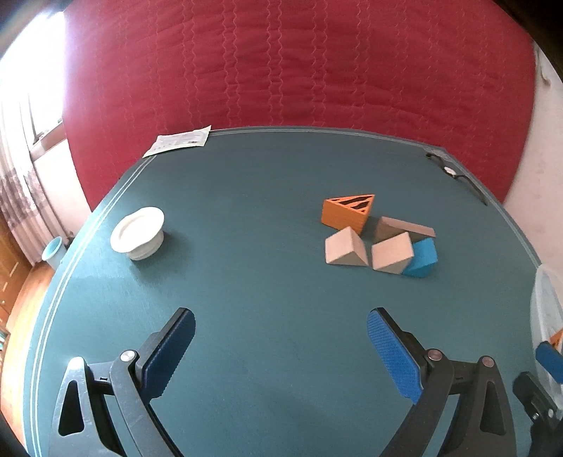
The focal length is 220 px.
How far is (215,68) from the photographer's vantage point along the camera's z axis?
35.2 centimetres

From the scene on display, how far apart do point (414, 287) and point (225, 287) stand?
16.4cm

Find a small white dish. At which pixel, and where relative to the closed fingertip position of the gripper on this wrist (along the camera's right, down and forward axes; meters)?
(139,234), offset (-0.142, -0.048, 0.052)

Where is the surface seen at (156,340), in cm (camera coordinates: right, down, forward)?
(-5.4, 4.0, 7.6)

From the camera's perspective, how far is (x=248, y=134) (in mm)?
413

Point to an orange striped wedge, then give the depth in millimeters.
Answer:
(348, 211), 193 millimeters

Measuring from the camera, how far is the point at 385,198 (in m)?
0.259

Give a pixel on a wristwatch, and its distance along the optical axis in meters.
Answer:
(452,174), 0.327 meters

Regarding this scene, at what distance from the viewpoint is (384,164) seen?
13.04 inches

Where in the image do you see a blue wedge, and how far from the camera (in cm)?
(420, 259), 16.9 cm

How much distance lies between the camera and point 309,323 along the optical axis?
150 millimetres

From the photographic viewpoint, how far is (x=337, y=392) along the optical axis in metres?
0.115

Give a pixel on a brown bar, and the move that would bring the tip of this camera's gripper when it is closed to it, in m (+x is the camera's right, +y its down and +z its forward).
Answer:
(404, 227), offset (0.114, -0.054, 0.049)

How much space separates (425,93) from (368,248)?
518 mm

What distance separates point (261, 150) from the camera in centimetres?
34.9

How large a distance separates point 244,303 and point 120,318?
11.4 centimetres

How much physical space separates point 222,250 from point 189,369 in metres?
0.111

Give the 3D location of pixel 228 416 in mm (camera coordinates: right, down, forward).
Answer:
(-34, 106, 103)

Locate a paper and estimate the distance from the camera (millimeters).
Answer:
(177, 141), 394 millimeters

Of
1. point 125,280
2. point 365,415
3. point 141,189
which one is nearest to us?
point 365,415

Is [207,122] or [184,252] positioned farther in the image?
[207,122]

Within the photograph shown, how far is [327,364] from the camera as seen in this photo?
0.129m

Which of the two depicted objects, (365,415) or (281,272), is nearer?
(365,415)
